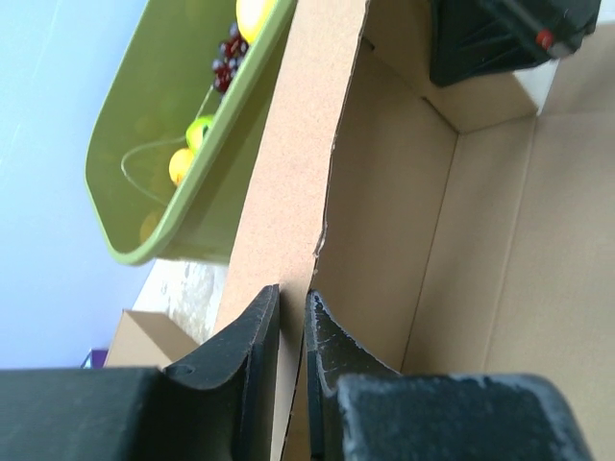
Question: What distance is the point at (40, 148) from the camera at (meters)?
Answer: It's 0.457 meters away.

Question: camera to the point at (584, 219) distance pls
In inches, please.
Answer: It's about 9.6 inches away.

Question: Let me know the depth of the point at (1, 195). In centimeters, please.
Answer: Estimated at 45.9 centimeters.

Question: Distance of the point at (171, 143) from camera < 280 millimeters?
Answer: No

